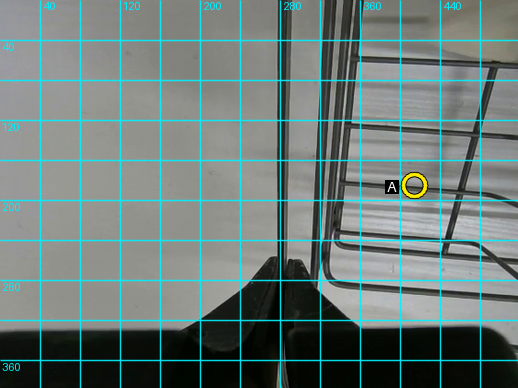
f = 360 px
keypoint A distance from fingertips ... 10.6 centimetres
